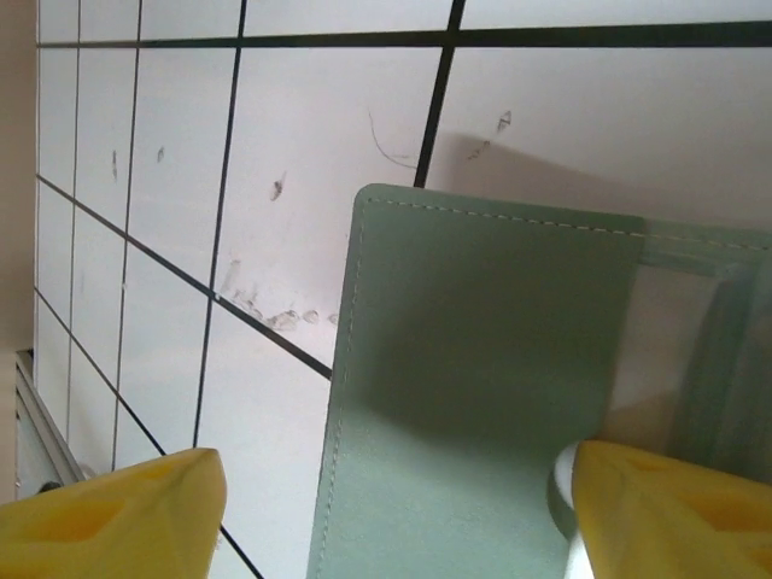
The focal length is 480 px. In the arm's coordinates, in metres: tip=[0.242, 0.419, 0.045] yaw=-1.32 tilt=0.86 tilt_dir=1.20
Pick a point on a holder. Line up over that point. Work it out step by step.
Holder: pixel (483, 373)
Where the gripper would land: (421, 459)
Error right in the image: about 0.013 m
Error up in the image: about 0.019 m
Image right, in the arm's axes = (cos(yaw), sin(yaw)) = (cos(-1.32), sin(-1.32)) = (0.248, -0.969)
Image up, in the arm's axes = (-sin(yaw), cos(yaw)) = (0.969, 0.248)
Move = error right * image right + error up * image up = 0.013 * (0.248, -0.969) + 0.019 * (0.969, 0.248) = (0.022, -0.008) m
Target = tip + move = (0.242, 0.419) + (0.022, -0.008) = (0.264, 0.411) m
Distance to move = sqrt(0.022^2 + (-0.008)^2) = 0.023 m
Lined up already (within 0.02 m)? 0.023 >= 0.02, so no
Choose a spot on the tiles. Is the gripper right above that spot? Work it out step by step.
Tiles: pixel (326, 145)
Where the gripper would land: (421, 459)
Error right in the image: about -0.051 m
Error up in the image: about 0.081 m
Image right, in the arm's axes = (cos(yaw), sin(yaw)) = (cos(-1.32), sin(-1.32)) = (0.248, -0.969)
Image up, in the arm's axes = (-sin(yaw), cos(yaw)) = (0.969, 0.248)
Move = error right * image right + error up * image up = -0.051 * (0.248, -0.969) + 0.081 * (0.969, 0.248) = (0.066, 0.070) m
Target = tip + move = (0.242, 0.419) + (0.066, 0.070) = (0.308, 0.489) m
Distance to move = sqrt(0.066^2 + 0.070^2) = 0.096 m
Lined up (within 0.02 m)? 0.096 >= 0.02, so no
